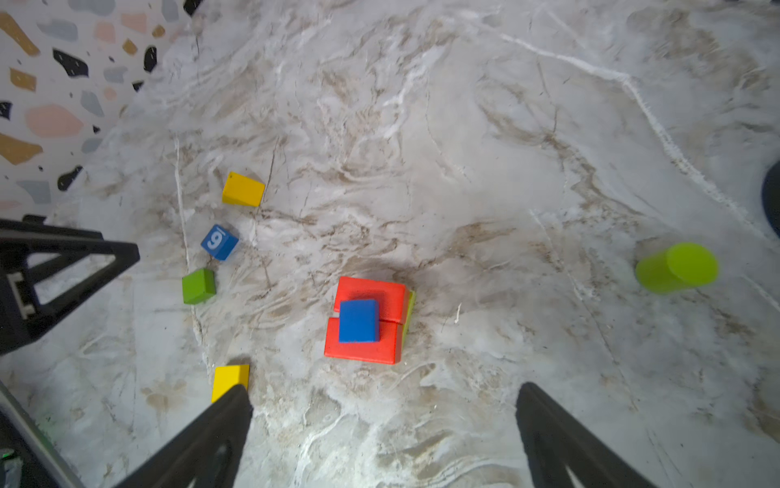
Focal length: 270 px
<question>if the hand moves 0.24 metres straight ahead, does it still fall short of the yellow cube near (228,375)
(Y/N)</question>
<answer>N</answer>
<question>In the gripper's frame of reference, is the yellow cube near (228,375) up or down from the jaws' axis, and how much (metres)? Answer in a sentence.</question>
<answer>The up/down move of the end effector in its own frame that lines it up with the yellow cube near (228,375) is 0.143 metres down.</answer>
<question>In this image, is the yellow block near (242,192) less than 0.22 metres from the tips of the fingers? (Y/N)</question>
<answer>N</answer>
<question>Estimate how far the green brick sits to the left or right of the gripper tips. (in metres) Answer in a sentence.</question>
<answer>Measured sideways from the fingers, the position of the green brick is 0.205 metres left.</answer>
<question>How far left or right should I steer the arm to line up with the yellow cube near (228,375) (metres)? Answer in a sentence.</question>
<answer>The off-center distance of the yellow cube near (228,375) from the gripper centerline is 0.150 metres left.</answer>
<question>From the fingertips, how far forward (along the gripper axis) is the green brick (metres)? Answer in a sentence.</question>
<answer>The gripper's remaining advance to be level with the green brick is 0.193 metres.</answer>
